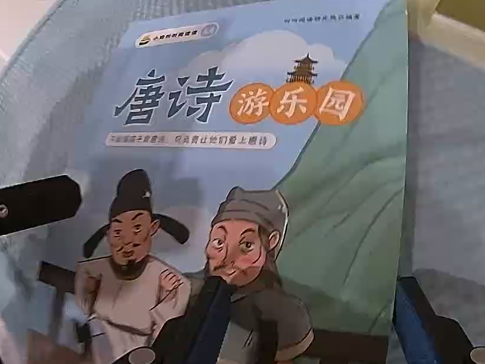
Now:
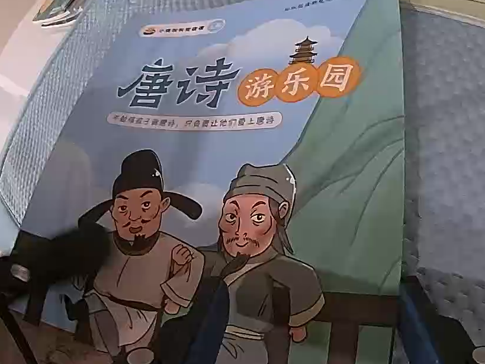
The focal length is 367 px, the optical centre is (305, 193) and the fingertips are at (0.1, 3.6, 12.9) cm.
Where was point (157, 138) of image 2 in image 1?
[148, 155]
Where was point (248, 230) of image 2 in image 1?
[236, 258]
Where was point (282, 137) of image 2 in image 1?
[275, 162]
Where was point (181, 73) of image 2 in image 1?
[173, 83]
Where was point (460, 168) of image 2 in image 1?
[457, 215]
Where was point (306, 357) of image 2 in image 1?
out of view
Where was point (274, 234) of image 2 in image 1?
[263, 265]
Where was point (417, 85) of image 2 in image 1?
[421, 125]
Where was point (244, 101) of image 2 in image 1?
[236, 117]
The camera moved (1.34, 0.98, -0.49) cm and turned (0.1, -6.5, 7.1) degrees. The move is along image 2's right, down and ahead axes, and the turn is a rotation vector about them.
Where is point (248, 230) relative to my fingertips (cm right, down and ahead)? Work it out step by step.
Match in image 1: (236, 258)
Lens distortion: small
With the camera's turn undone = (236, 258) rotated by (-0.1, 6.5, -7.1) degrees = (287, 263)
Disparity in x = 287 - 248 = 39 px
Pixels from centre = 287 - 305 = -18 px
Depth = (focal length * move right - pixels from centre * move ahead) / disparity = (367 * 1.34 - (-18) * (-0.49)) / 39 = (491.78 - 8.82) / 39 = 482.96 / 39 = 12.4 cm
Right of the camera = (x - centre x) * depth / focal length = (248 - 305) * 12.4 / 367 = -1.9 cm
Down from the camera = (y - centre y) * depth / focal length = (230 - 193) * 12.4 / 367 = 1.3 cm
From the fingertips = (right, down, depth) - fingertips = (-1.9, 1.3, 12.4) - (0.1, 3.6, 12.9) = (-2.0, -2.3, -0.5) cm
Between the fingers? no
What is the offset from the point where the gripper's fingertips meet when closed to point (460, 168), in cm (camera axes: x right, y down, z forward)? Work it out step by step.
Match in image 1: (457, 215)
Lens distortion: noticeable, but triangulation still works here
With the camera's turn undone = (457, 215) rotated by (-0.1, 6.5, -7.1) degrees = (510, 194)
Disparity in x = 510 - 460 = 50 px
Pixels from centre = 510 - 305 = 205 px
Depth = (focal length * move right - pixels from centre * move ahead) / disparity = (367 * 1.34 - 205 * (-0.49)) / 50 = (491.78 - (-100.45)) / 50 = 592.23 / 50 = 11.8 cm
Right of the camera ≈ 5.3 cm
Down from the camera ≈ -0.9 cm
From the fingertips = (right, down, depth) - fingertips = (5.3, -0.9, 11.8) - (0.1, 3.6, 12.9) = (5.2, -4.5, -1.1) cm
Between the fingers? no
